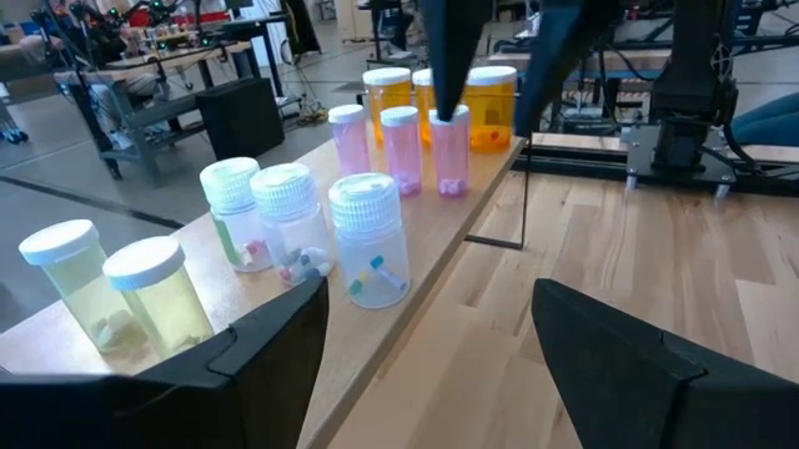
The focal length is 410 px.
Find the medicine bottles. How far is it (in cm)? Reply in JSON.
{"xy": [371, 237], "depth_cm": 18.6}
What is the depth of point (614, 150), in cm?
64.9
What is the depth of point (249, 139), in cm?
332.0
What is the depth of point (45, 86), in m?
4.470
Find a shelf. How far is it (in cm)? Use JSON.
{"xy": [465, 191], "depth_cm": 29.6}
